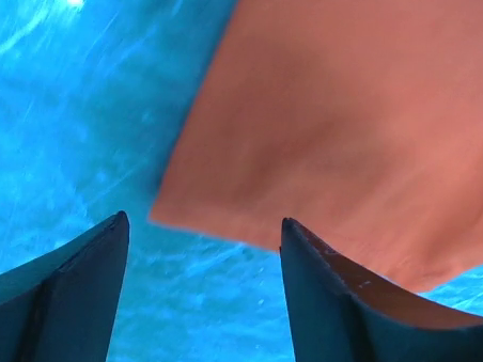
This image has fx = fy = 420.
| left or right from the gripper to the creased orange cloth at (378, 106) | Right |
| sensor-to-creased orange cloth distance | 6.5 inches |
